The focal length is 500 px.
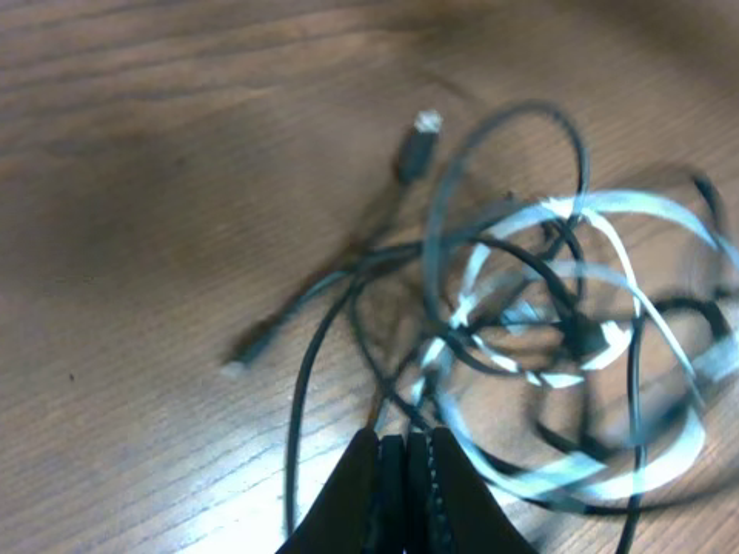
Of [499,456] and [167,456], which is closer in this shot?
[167,456]

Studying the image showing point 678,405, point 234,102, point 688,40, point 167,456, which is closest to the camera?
point 167,456

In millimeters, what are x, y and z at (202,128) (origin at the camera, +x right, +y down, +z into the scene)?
(-80, -72, 246)

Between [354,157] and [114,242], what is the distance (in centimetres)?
12.0

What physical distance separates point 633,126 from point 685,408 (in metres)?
0.180

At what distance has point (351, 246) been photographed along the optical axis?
25.6 centimetres

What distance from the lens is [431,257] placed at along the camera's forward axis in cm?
26.5

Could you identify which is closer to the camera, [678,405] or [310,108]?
[310,108]

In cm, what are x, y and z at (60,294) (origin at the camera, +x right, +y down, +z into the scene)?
(-13.2, 0.8, 22.2)

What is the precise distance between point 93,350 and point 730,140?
0.406 m

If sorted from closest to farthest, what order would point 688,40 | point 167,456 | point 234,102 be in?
point 167,456
point 234,102
point 688,40

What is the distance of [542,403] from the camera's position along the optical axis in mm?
269

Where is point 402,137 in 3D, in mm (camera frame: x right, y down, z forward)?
(18, -75, 270)

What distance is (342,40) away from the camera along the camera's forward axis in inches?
10.61

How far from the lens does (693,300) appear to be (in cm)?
30.3

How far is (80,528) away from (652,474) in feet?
0.957

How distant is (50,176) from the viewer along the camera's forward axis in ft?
0.747

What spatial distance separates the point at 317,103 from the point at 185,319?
12.6cm

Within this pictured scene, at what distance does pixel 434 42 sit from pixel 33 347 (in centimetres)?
25.1

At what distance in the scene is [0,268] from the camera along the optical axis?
219mm

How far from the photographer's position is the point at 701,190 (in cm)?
31.7

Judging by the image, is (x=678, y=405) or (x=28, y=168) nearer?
(x=28, y=168)

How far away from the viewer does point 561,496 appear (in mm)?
264
